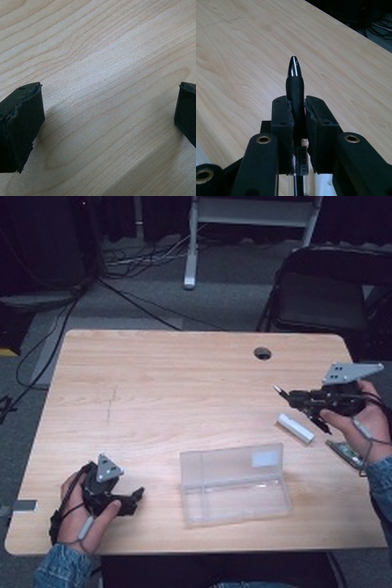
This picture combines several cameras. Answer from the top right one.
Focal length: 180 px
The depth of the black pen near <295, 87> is 3.8 inches.
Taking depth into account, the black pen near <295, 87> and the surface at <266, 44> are 12.3 inches apart.
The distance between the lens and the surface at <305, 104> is 3.8 inches.
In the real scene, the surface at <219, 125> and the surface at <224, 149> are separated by 1.6 inches, point to point.
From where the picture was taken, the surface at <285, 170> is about 3.0 inches away.
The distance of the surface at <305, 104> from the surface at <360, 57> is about 13.2 inches.
